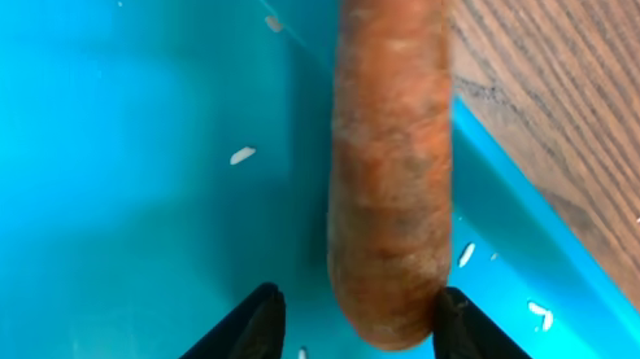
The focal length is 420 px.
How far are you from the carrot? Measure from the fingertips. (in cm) 4.4 centimetres.
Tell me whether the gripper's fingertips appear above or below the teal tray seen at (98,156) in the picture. Below.
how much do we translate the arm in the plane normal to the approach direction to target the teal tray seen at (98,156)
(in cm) 5.9 centimetres left, 3.1 centimetres up.
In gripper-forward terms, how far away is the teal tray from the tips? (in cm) 1.5 centimetres.
